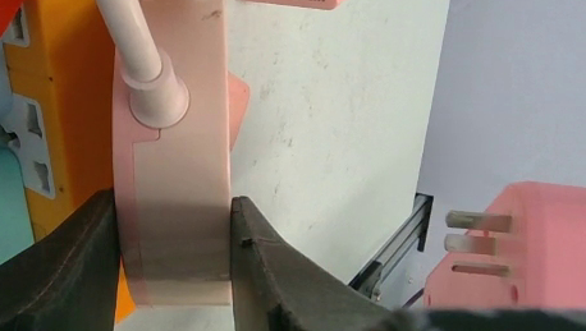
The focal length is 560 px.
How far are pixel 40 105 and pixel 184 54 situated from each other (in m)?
0.053

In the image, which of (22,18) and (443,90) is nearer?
(22,18)

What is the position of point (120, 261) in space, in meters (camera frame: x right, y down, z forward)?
(-0.044, 0.025, 0.138)

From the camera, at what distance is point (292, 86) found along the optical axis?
0.382 m

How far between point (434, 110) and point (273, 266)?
0.763 meters

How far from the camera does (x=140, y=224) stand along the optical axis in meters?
0.129

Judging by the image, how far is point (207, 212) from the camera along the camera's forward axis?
131 millimetres

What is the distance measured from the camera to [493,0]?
2.451 feet

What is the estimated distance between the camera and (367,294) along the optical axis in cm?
68.2

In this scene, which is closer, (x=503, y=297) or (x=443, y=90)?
(x=503, y=297)

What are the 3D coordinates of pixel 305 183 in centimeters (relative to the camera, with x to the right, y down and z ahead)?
(0.8, 1.4, 44.7)

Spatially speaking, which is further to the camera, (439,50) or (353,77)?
(439,50)

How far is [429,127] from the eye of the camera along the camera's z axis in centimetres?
83.6

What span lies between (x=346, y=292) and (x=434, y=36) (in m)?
0.633

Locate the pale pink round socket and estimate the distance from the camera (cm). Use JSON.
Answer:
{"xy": [173, 148], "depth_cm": 12.7}

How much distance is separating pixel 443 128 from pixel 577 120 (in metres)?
0.159

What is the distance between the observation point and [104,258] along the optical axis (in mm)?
117

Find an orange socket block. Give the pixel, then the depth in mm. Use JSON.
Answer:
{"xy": [56, 72], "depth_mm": 143}

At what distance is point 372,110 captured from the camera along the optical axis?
21.50 inches
